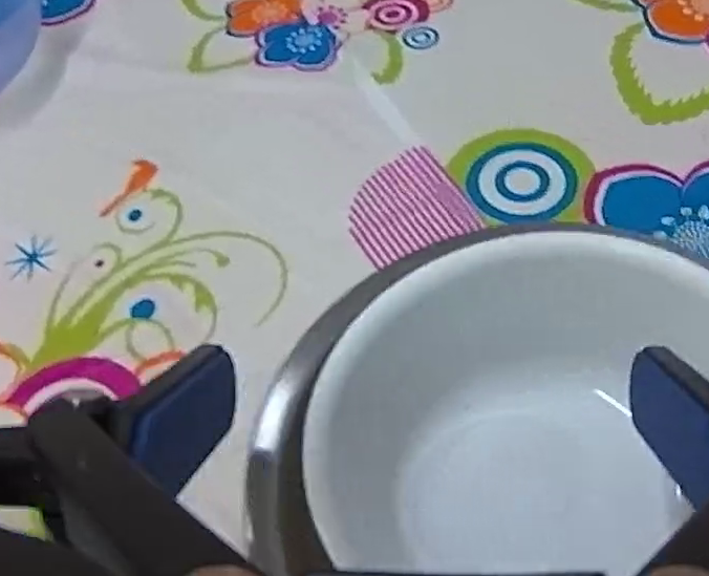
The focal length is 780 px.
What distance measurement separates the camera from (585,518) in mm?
203

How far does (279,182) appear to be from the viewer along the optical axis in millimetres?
284

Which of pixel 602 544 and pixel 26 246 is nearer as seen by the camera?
pixel 602 544

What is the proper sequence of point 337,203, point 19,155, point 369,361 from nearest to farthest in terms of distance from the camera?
1. point 369,361
2. point 337,203
3. point 19,155

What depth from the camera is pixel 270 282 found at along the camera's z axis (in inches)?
10.20

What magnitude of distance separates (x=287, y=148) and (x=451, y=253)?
0.116m

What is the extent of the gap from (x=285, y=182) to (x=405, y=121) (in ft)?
0.174

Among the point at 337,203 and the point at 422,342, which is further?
the point at 337,203

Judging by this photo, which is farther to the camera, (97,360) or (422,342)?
(97,360)

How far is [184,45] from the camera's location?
1.101 feet

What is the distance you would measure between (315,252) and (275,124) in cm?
6.6

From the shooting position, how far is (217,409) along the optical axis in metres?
0.137

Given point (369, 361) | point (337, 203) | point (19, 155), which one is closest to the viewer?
point (369, 361)

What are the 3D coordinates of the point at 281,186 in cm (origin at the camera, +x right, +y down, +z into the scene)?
(-2.7, -3.7, 28.3)

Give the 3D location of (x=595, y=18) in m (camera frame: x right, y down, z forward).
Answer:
(0.108, -0.120, 0.324)

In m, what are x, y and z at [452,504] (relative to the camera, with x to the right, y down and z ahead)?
(0.026, 0.061, 0.211)

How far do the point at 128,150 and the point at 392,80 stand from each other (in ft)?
0.365

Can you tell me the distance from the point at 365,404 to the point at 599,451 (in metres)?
0.070

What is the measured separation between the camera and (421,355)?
0.205 metres

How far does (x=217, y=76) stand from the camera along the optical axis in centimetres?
32.1

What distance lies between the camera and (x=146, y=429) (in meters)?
0.115

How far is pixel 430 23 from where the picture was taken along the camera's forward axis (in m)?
0.331

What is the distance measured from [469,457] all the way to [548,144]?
0.128 m
